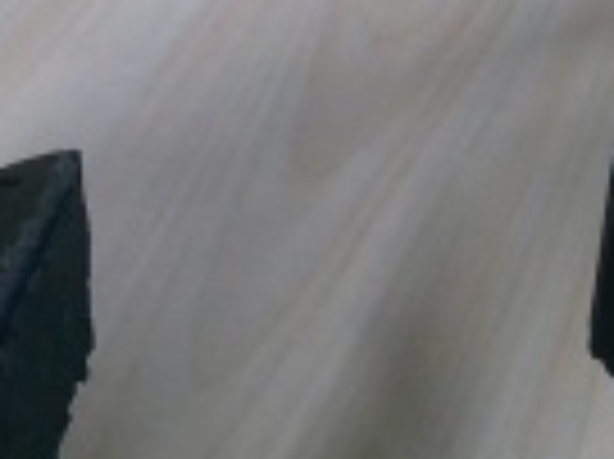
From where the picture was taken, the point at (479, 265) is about 172 mm away.
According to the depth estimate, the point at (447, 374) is 161 mm from the camera.
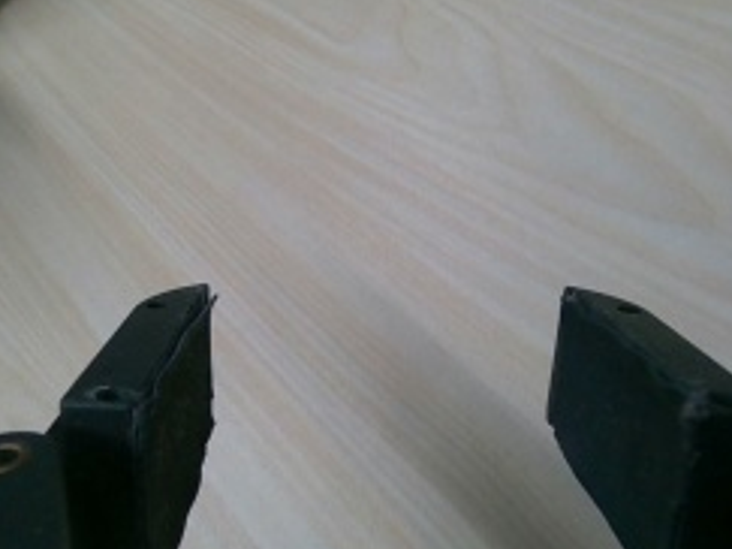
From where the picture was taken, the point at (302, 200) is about 197 mm away.
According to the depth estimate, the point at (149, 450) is 70 mm from the camera.
